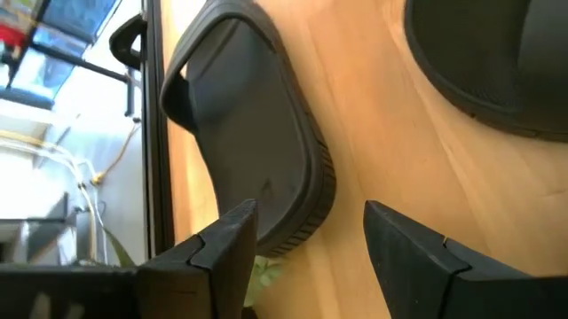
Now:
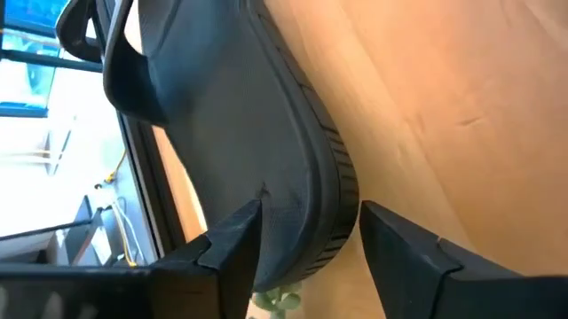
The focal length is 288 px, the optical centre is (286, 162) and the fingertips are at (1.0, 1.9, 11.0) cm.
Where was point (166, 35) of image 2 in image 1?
[208, 68]
